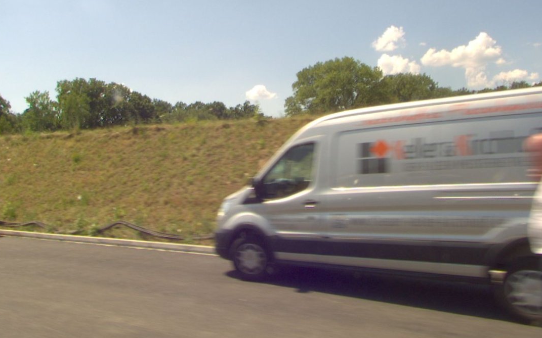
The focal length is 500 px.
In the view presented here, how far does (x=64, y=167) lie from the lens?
716 inches

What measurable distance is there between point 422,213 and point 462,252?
60 cm

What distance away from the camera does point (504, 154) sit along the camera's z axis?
5617mm

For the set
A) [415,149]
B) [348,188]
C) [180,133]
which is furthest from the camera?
[180,133]

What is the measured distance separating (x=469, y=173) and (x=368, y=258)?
5.17 feet

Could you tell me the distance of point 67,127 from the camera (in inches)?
821

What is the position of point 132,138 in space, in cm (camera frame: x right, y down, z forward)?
(-530, -112, 1869)

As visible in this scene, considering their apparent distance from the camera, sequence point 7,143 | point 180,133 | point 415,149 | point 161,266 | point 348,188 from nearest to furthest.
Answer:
point 415,149
point 348,188
point 161,266
point 180,133
point 7,143

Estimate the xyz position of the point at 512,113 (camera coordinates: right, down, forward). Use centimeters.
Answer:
(261, -58, 566)

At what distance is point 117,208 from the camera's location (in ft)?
46.7

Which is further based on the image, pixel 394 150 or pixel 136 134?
pixel 136 134

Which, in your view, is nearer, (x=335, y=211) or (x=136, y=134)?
(x=335, y=211)

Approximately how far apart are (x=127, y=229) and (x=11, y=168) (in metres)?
9.67

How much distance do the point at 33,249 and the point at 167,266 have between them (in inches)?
150

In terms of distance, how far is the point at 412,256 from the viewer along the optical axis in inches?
241

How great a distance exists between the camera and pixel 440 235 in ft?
19.7

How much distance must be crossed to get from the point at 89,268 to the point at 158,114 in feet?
36.2

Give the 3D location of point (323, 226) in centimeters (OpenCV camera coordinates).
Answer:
(70, 75, 681)

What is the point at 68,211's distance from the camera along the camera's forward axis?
15.3 meters

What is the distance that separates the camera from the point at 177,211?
1344 cm

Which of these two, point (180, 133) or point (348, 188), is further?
point (180, 133)

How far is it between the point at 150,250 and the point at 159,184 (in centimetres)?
467

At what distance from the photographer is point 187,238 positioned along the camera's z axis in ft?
38.1
